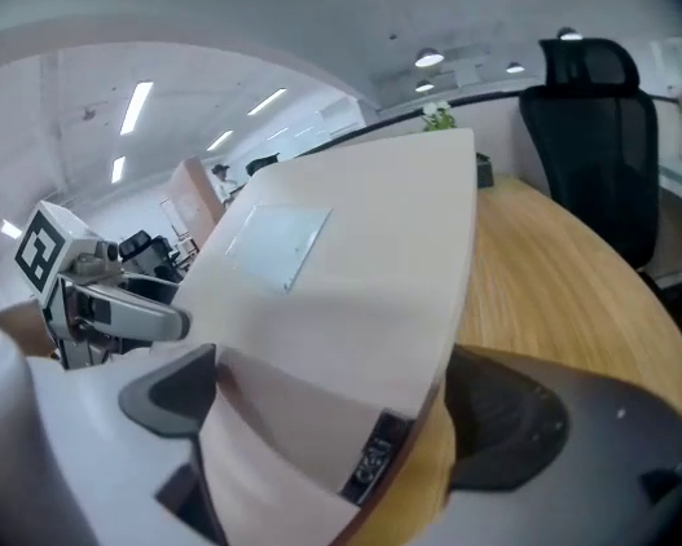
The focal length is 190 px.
<question>Which sits further from the lens, pixel (197,87) or pixel (359,120)?</question>
<answer>Pixel (359,120).</answer>
<question>Which sits further from the lens, pixel (293,104) or pixel (196,86)?</question>
<answer>Pixel (293,104).</answer>
<question>Which sits further from the lens, pixel (271,109) or pixel (242,166)?</question>
<answer>Pixel (242,166).</answer>
<question>Find the distance between pixel (321,96) and the camera. (Unit: feet) No need to be exact.</question>
<answer>~12 feet.</answer>
<question>How far apart, point to point, are pixel (271,109) and pixel (359,120) (feet)? No need to be exact.</question>
<answer>~8 feet.</answer>
<question>How far off is pixel (293,104) from pixel (197,87) (feet)? No need to be exact.</question>
<answer>~8 feet.</answer>
